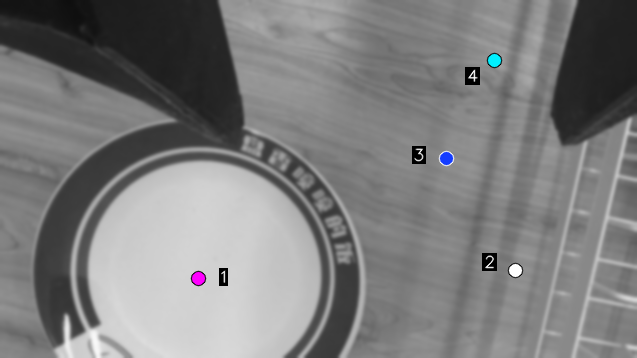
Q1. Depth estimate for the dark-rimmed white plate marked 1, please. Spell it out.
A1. Thirty-six centimetres.

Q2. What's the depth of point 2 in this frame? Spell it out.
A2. Thirty-six centimetres.

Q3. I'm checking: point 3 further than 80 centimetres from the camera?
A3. No.

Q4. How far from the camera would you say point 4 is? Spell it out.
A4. Thirty-five centimetres.

